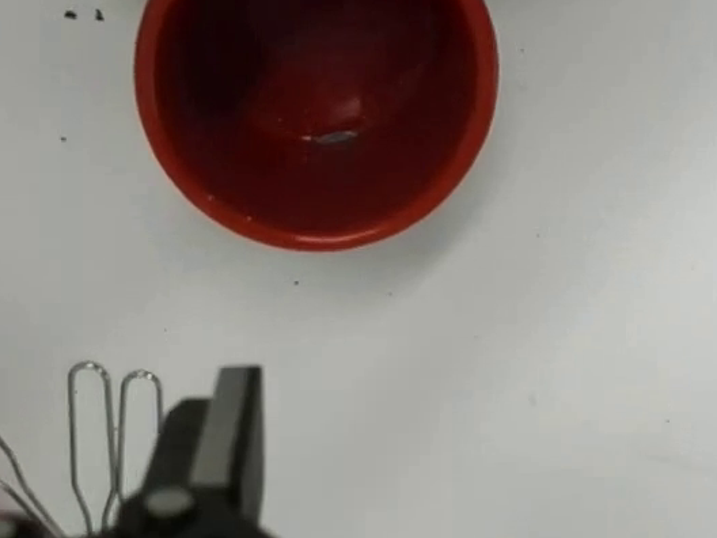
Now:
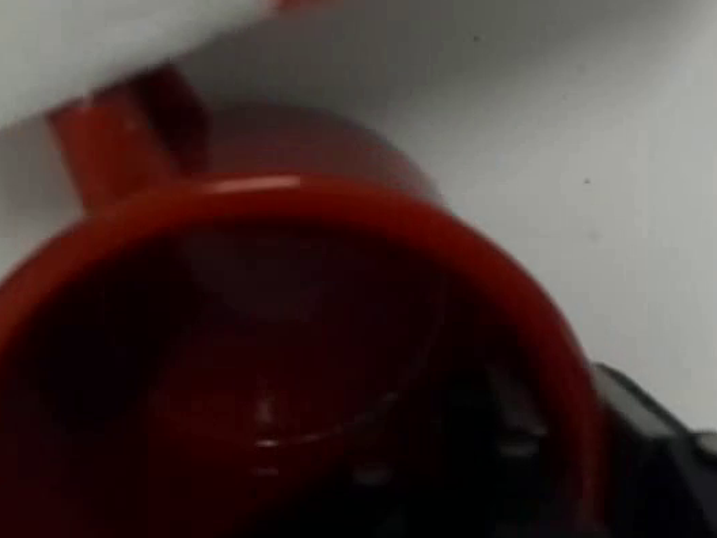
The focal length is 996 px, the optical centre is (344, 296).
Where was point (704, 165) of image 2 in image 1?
[602, 47]
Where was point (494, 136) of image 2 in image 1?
hidden
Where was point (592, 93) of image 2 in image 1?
out of view
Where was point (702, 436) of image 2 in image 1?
on the gripper
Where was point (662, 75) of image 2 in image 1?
out of view
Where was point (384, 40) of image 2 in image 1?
out of view
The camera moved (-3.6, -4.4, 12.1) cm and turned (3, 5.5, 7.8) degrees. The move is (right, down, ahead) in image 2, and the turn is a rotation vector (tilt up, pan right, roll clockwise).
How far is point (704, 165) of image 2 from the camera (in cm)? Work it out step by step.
Match in image 1: (602, 47)
Lens distortion: small
Without the rotation = (602, 47) rotated by (-3, -5.5, -7.8) degrees = (469, 80)
Parallax in x = 469 - 704 = -235 px
Pixels from centre = 469 - 344 = 125 px
Depth = (focal length · move right - pixels from centre · move ahead) / parallax = (996 · (-3.6) - 125 · 12.1) / (-235) = (-3585.6 - 1512.5) / (-235) = -5098.1 / (-235) = 21.7 cm
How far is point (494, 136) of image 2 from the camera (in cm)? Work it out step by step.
Match in image 1: hidden, so can't triangulate
Depth ≈ 20.9 cm
